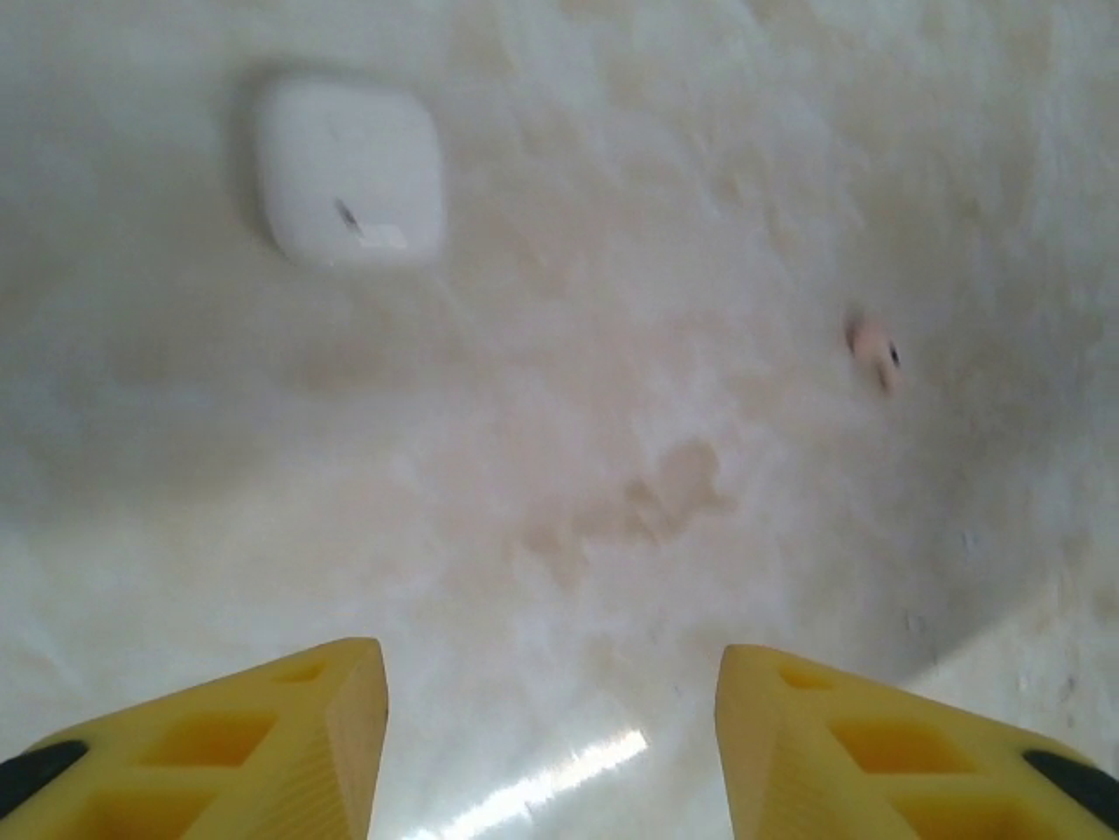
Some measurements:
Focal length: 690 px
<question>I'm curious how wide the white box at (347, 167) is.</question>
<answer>4.5 cm</answer>
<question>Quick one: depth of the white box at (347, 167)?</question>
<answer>16.2 cm</answer>
